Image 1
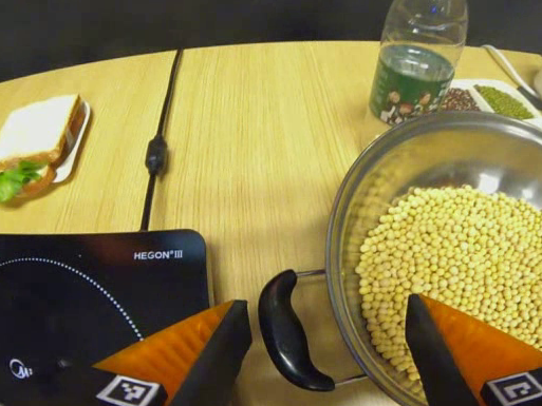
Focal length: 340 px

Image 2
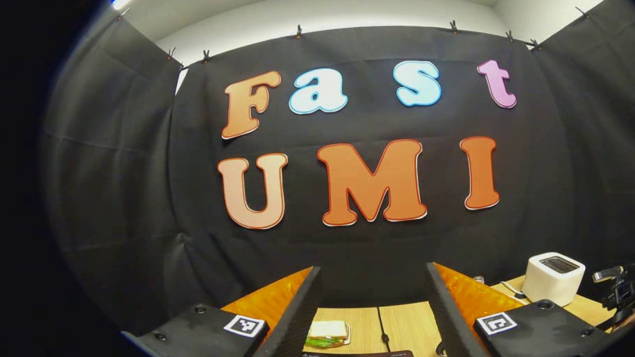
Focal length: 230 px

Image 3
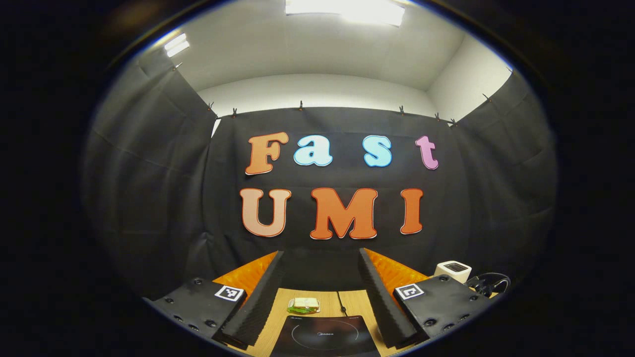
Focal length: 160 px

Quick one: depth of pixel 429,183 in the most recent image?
30.3 inches

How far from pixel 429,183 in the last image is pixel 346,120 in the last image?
27.3 inches

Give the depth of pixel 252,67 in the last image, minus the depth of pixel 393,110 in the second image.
40.7 inches

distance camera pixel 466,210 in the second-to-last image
23.0 inches

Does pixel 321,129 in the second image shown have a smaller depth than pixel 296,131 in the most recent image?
Yep

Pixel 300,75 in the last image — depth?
78.3 inches

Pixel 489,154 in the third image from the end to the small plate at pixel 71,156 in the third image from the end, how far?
16.0 inches

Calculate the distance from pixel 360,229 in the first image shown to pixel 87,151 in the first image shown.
11.6 inches

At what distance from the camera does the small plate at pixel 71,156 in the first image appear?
12.1 inches

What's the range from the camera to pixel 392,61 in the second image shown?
27.8 inches

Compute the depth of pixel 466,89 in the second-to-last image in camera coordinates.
24.5 inches

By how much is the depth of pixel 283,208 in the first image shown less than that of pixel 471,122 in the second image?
12.5 inches

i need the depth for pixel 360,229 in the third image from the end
9.2 inches

